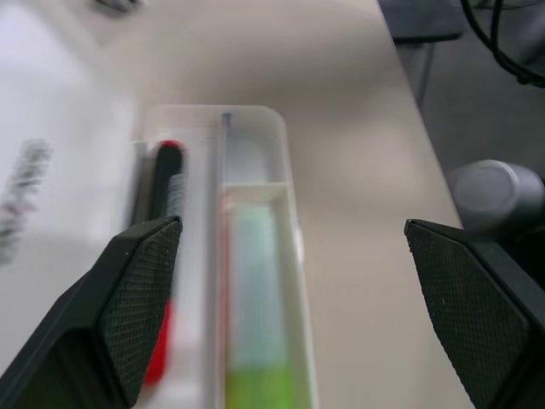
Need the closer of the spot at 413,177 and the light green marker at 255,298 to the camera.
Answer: light green marker at 255,298
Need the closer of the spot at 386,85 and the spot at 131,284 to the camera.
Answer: spot at 131,284
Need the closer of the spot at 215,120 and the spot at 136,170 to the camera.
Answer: spot at 136,170
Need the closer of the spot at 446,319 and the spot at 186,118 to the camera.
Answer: spot at 446,319
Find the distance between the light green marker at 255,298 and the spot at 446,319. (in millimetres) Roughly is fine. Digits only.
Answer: 98
